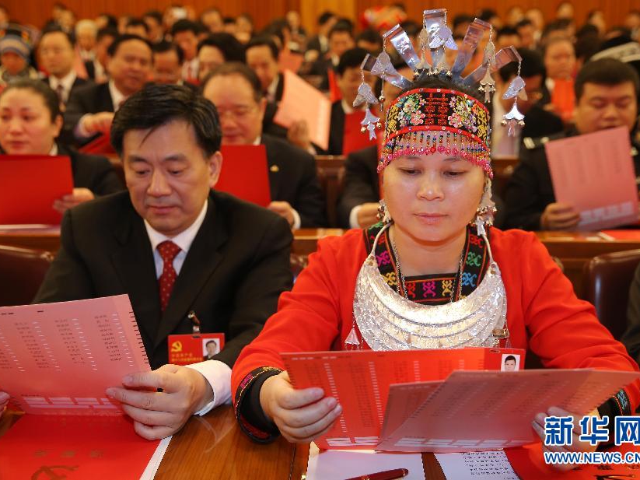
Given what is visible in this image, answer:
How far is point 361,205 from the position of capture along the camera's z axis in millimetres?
3290

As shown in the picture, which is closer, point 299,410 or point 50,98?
point 299,410

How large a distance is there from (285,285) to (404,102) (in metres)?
0.59

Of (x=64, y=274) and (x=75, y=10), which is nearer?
(x=64, y=274)

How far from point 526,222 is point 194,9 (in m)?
12.1

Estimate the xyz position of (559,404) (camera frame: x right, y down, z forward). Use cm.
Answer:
(36, 25, 116)

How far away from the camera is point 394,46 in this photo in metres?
1.57

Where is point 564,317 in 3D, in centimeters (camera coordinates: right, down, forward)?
(48, 15, 150)

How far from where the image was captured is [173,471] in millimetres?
1195

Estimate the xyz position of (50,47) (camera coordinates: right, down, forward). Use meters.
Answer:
(-2.47, -1.76, 7.04)

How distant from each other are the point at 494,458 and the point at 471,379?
0.27 m

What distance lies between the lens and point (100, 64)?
9113 mm

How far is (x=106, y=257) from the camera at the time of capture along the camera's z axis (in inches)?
75.1

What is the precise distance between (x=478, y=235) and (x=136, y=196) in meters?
0.84

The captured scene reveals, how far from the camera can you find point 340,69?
563 centimetres

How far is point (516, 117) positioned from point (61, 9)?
14.1m

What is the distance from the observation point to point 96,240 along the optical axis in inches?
75.8

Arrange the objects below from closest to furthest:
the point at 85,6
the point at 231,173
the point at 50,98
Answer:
the point at 231,173, the point at 50,98, the point at 85,6

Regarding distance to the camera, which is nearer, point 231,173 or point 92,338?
point 92,338

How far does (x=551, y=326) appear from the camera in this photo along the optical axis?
4.97ft

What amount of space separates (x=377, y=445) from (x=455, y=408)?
19 cm

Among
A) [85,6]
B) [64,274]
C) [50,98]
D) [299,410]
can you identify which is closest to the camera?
[299,410]

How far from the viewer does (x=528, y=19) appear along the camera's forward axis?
11.8 meters
